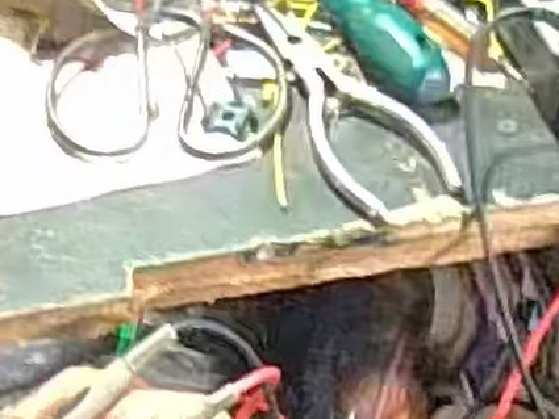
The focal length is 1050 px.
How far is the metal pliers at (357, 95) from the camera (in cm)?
47.7
